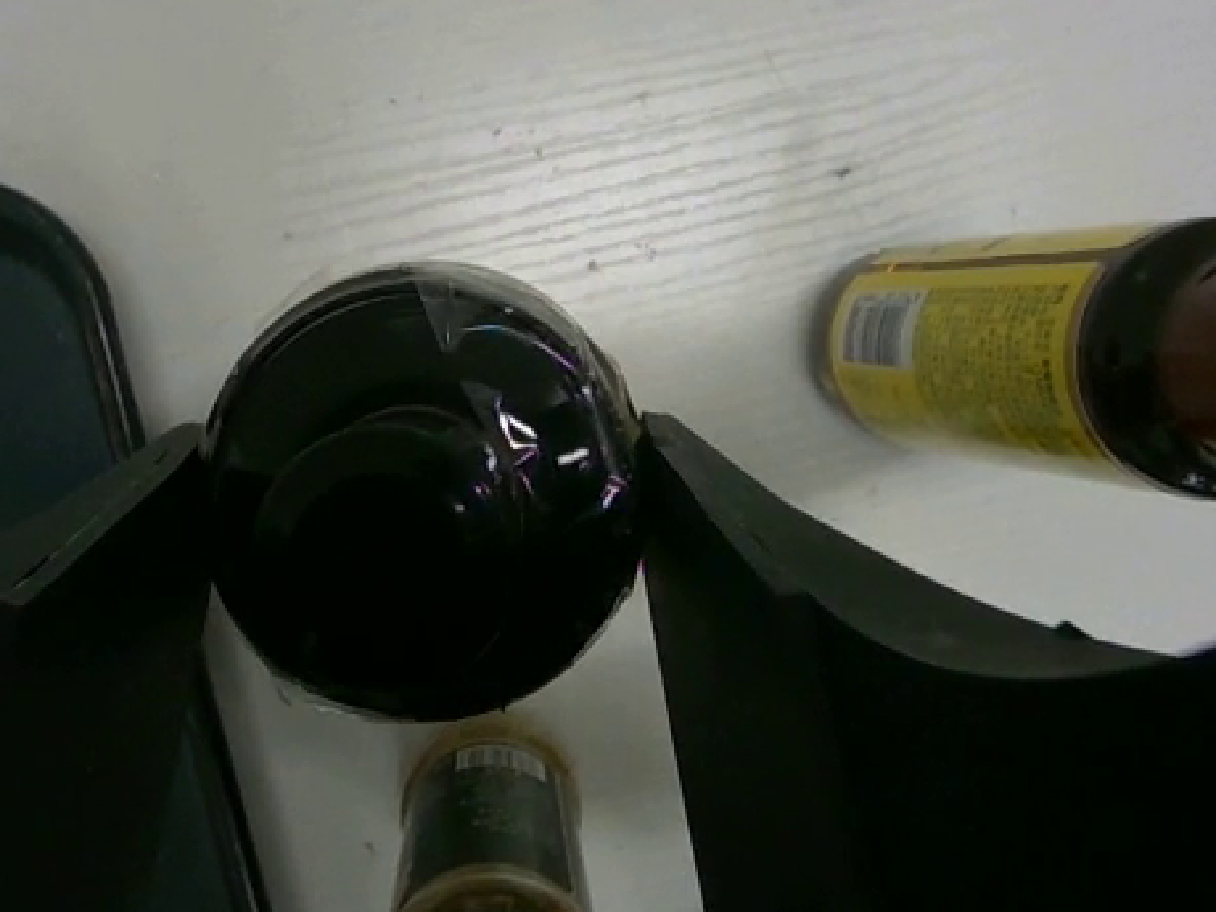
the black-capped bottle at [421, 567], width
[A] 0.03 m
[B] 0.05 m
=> B
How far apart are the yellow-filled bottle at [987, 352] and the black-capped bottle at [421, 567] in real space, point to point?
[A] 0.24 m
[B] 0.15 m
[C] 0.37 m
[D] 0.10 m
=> D
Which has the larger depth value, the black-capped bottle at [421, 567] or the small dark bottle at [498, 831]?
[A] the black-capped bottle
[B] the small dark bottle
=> B
